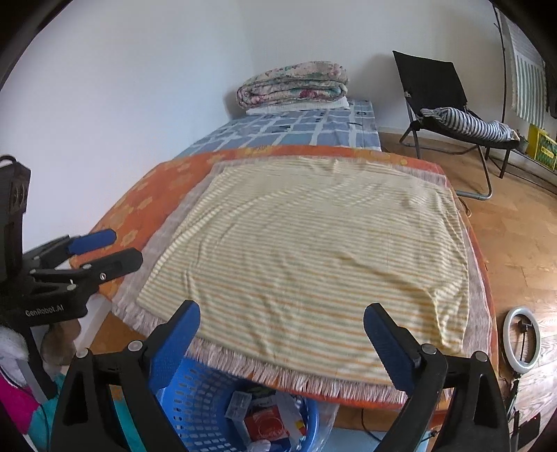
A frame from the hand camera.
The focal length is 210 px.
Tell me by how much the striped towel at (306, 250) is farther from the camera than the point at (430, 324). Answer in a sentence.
The depth gap between the point at (430, 324) and the farther striped towel at (306, 250) is 4.6 inches.

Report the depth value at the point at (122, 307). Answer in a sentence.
From the lens, the point at (122, 307) is about 12.3 inches away.

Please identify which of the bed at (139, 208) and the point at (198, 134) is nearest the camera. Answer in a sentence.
From the camera's viewpoint, the closer of the bed at (139, 208) and the point at (198, 134) is the bed at (139, 208).

